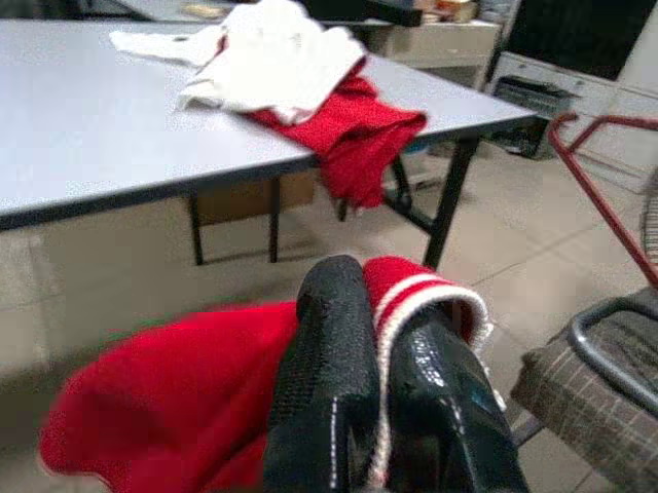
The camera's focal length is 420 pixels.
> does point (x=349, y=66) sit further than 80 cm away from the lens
nope
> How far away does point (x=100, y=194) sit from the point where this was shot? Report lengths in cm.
30.4 cm
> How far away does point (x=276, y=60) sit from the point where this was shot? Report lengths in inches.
20.2 in
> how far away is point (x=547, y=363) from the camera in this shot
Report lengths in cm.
62.3 cm
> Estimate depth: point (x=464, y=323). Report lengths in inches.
3.0 in
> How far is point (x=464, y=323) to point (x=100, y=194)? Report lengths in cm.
30.4 cm
